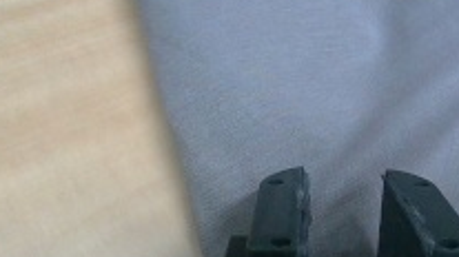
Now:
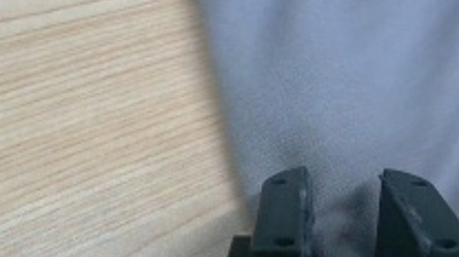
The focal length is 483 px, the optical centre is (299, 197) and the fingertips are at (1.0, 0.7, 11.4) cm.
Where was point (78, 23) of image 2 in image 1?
[28, 5]
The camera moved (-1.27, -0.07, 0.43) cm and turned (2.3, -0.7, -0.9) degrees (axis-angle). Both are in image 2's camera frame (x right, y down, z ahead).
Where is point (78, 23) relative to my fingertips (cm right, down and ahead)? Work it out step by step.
Match in image 1: (28, 5)
Lens distortion: small
Without the rotation = (28, 5) rotated by (-2.3, 0.7, 0.9) degrees = (43, 24)
Parallax in x = 43 - 78 = -35 px
Pixels from centre = 43 - 299 = -256 px
Depth = (focal length * move right - pixels from centre * move ahead) / parallax = (483 * (-1.27) - (-256) * 0.43) / (-35) = (-613.41 - (-110.08)) / (-35) = -503.33 / (-35) = 14.4 cm
Right of the camera = (x - centre x) * depth / focal length = (78 - 299) * 14.4 / 483 = -6.6 cm
Down from the camera = (y - centre y) * depth / focal length = (23 - 197) * 14.4 / 483 = -5.2 cm
Offset = (right, down, depth) - fingertips = (-6.6, -5.2, 14.4) - (1.0, 0.7, 11.4) = (-7.6, -5.9, 3.0) cm
Between the fingers? no
